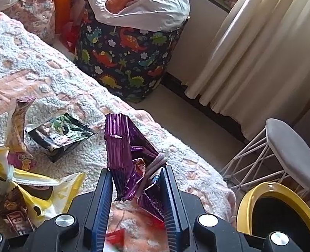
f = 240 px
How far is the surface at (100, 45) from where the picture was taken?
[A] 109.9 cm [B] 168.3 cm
A
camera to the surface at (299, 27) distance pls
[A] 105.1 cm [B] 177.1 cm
A
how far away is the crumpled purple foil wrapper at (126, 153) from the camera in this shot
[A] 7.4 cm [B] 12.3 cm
B
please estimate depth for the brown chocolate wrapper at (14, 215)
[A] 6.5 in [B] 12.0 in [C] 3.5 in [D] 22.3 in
A
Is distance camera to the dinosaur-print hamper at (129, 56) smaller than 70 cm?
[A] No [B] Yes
A
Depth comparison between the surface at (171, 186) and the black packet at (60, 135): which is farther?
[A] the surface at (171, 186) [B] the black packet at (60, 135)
B
